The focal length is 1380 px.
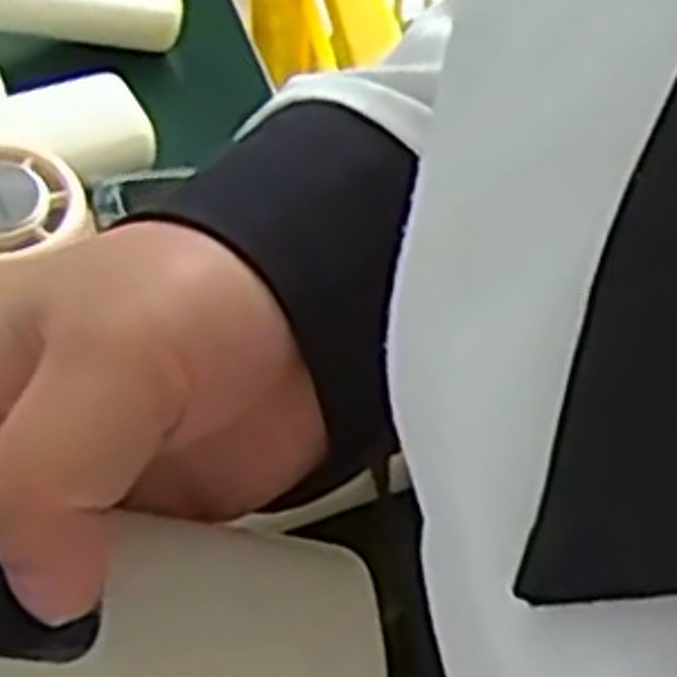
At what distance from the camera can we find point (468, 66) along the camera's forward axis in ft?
0.596

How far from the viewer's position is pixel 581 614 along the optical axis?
0.142 meters

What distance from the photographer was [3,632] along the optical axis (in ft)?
0.782

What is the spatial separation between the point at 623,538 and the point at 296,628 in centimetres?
14.9

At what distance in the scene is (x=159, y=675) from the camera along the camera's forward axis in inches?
10.05

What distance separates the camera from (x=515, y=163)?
0.560 ft

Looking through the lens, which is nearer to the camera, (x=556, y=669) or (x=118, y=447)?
(x=556, y=669)

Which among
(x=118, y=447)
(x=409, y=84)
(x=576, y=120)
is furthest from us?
(x=409, y=84)

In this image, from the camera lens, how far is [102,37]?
0.538 meters

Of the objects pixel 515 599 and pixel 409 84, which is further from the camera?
pixel 409 84

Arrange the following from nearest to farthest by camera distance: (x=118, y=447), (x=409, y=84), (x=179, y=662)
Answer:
(x=118, y=447) < (x=179, y=662) < (x=409, y=84)

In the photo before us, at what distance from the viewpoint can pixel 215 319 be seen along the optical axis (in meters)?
0.244

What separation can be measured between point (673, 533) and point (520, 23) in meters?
0.071

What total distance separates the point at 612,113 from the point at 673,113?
11mm

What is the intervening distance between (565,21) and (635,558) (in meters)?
0.067

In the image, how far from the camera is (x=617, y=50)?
0.527ft

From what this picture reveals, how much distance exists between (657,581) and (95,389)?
0.395 ft

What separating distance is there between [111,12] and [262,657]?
326mm

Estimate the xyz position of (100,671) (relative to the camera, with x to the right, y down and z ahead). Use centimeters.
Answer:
(-4.3, 5.9, 24.9)

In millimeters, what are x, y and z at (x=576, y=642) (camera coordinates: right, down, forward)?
(24, 30, 141)

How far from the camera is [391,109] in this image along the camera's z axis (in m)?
0.281

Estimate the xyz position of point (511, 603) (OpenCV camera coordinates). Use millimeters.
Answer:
(18, 27, 146)

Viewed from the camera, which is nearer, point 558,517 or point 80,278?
point 558,517
